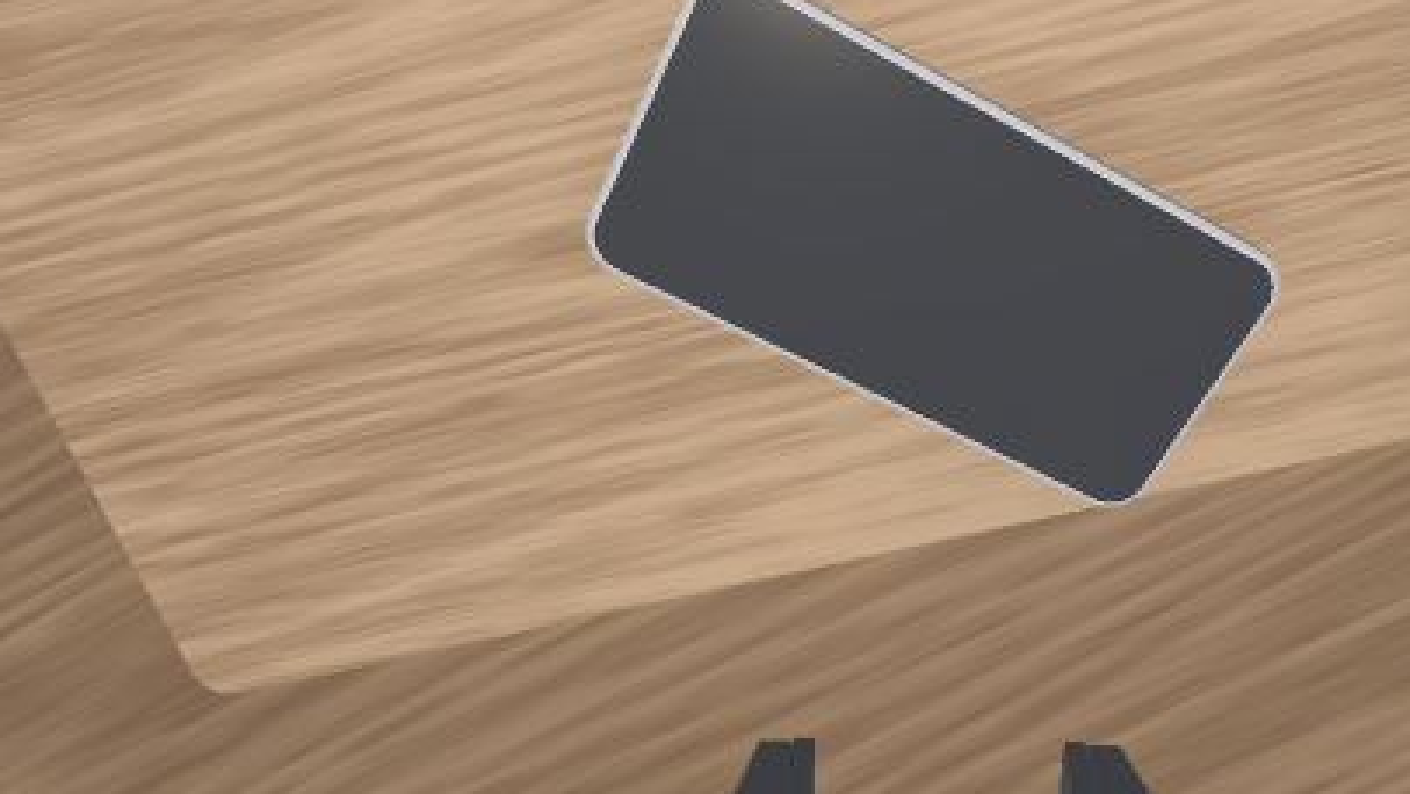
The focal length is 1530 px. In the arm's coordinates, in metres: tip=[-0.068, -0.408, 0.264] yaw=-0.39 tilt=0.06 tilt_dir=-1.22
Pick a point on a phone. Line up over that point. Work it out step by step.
Phone: pixel (920, 242)
Where the gripper would land: (861, 205)
Gap right in the image ≈ 0.015 m
Gap up in the image ≈ -0.009 m
Image right, in the arm's axes = (cos(yaw), sin(yaw)) = (cos(-0.39), sin(-0.39)) = (0.925, -0.380)
Image up, in the arm's axes = (-sin(yaw), cos(yaw)) = (0.380, 0.925)
Move = gap right * image right + gap up * image up = 0.015 * (0.925, -0.380) + (-0.009) * (0.380, 0.925) = (0.010, -0.014) m
Target = tip + move = (-0.068, -0.408) + (0.010, -0.014) = (-0.058, -0.422) m
Distance to move = sqrt(0.010^2 + (-0.014)^2) = 0.017 m
Lined up before moving (within 0.02 m)? 0.017 < 0.02, so yes
